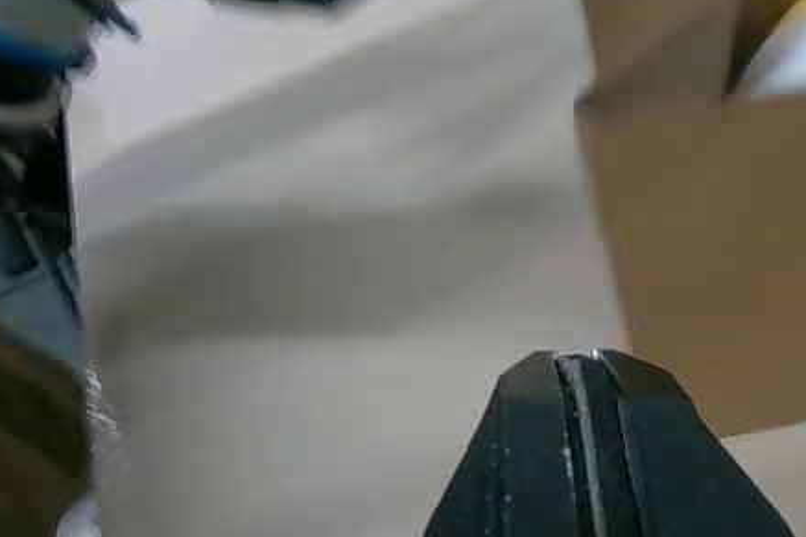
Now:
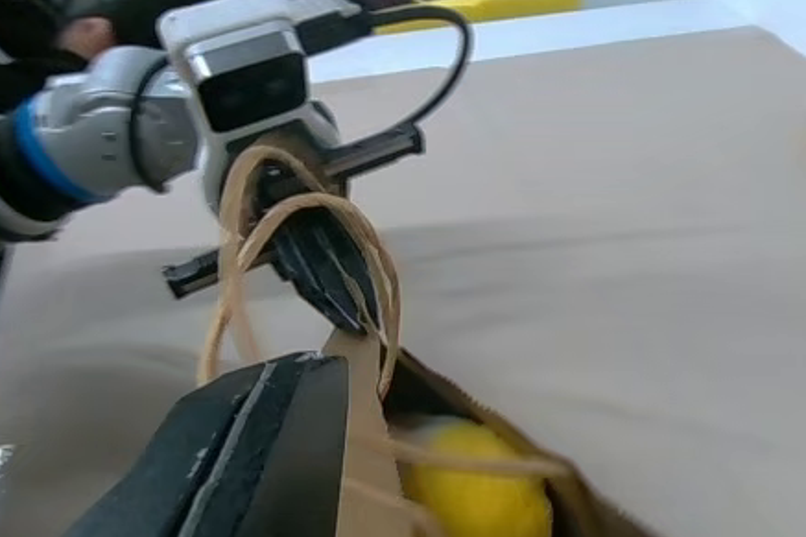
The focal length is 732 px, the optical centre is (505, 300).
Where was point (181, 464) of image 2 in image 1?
on the gripper
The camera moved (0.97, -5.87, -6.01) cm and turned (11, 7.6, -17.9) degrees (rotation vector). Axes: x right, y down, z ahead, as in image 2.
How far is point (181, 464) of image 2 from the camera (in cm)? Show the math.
Match in image 1: it moves with the camera, so can't triangulate
Depth by eye: about 6.6 cm
